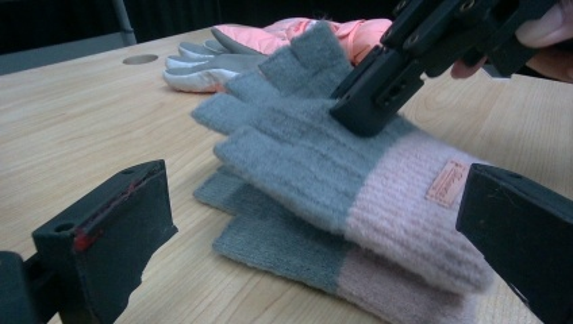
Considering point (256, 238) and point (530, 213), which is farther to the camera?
point (256, 238)

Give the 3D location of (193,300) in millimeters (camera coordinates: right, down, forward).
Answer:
(-43, 64, 134)

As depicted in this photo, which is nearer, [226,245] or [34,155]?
[226,245]

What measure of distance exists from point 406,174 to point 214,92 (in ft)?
0.81

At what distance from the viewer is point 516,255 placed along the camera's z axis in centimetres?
7.1

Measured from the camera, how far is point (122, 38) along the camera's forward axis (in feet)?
4.98

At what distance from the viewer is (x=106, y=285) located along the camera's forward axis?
0.207 ft

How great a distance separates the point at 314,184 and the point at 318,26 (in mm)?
91

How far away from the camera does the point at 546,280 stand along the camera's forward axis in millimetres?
64

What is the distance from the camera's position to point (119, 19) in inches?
58.07

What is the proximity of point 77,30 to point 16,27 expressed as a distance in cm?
22.0

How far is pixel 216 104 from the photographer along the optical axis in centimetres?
16.0

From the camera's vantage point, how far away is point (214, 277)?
0.471 ft

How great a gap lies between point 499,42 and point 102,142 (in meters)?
0.27

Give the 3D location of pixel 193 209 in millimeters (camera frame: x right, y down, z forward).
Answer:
(-57, 29, 181)

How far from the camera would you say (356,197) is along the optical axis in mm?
123

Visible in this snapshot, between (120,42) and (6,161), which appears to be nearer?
(6,161)
